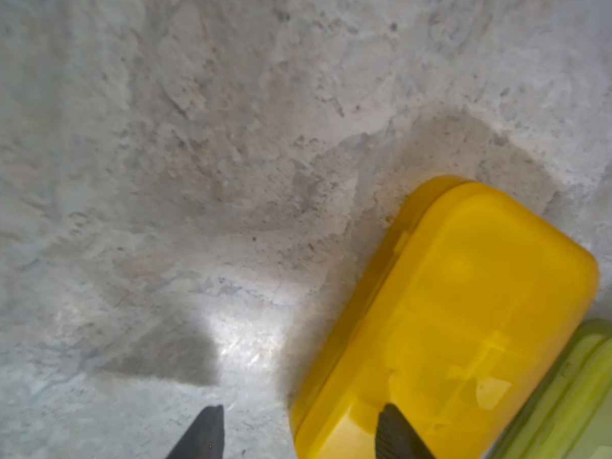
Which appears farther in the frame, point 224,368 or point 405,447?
point 224,368

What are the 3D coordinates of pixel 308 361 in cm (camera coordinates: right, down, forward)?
(0.1, 3.9, 10.7)

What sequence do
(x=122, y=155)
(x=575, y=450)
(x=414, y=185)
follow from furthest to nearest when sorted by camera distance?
(x=575, y=450) → (x=414, y=185) → (x=122, y=155)

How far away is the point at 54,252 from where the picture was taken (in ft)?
0.249

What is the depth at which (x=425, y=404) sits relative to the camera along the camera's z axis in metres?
0.099

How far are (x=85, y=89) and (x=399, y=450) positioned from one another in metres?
0.101

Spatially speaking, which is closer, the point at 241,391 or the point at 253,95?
the point at 253,95

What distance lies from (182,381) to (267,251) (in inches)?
1.69

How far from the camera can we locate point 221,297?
0.299 ft

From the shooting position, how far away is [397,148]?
0.091m

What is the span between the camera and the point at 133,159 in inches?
2.91

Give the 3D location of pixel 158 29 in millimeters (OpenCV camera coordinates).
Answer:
(-30, -37, 67)

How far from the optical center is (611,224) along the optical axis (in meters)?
0.127

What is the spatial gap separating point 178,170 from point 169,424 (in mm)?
71

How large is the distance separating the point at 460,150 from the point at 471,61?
22mm

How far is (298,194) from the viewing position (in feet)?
0.288

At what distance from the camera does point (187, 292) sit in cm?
8.8
